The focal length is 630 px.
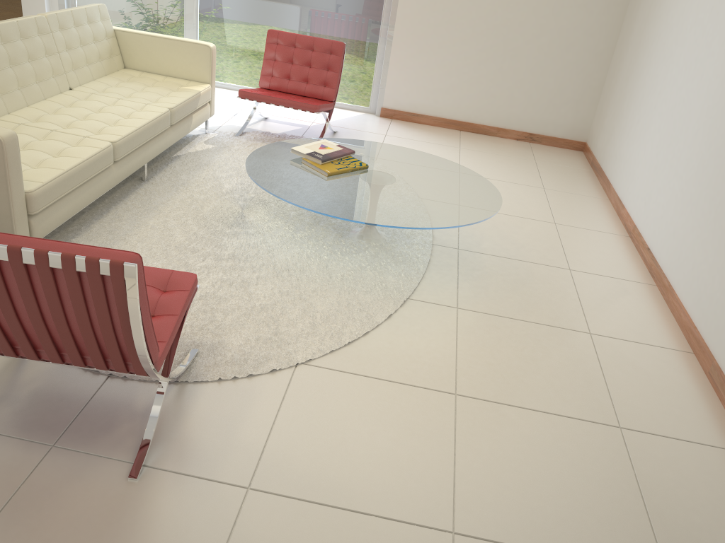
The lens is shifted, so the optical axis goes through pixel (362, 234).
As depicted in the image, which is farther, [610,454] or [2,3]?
[2,3]

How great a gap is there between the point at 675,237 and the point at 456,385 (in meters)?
1.87

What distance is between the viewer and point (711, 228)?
10.9 feet

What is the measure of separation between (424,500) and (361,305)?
120cm

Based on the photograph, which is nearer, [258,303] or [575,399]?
[575,399]

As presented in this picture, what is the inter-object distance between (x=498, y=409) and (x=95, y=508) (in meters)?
1.57

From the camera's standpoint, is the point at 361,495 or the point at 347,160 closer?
the point at 361,495

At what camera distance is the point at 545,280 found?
3722 millimetres

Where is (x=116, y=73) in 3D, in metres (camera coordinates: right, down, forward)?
(-1.90, -1.24, 4.84)

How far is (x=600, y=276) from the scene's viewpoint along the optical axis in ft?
12.7

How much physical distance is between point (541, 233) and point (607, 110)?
2.03m

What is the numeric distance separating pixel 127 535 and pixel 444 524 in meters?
1.01

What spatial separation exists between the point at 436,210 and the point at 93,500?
2.14 metres

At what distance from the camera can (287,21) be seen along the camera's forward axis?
619 centimetres

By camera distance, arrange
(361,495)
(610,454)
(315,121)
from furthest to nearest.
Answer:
1. (315,121)
2. (610,454)
3. (361,495)

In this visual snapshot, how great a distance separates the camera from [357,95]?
6.40m

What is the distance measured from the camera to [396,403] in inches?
102

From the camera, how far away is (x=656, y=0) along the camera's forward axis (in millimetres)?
4883

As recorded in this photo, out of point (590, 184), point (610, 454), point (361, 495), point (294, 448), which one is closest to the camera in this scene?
point (361, 495)

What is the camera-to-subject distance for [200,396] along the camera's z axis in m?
2.47

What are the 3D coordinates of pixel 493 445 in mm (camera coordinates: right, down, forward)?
(510, 826, 2447)

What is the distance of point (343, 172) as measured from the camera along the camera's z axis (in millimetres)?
3707

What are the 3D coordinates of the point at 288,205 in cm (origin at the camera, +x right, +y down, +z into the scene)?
(-49, -19, 416)
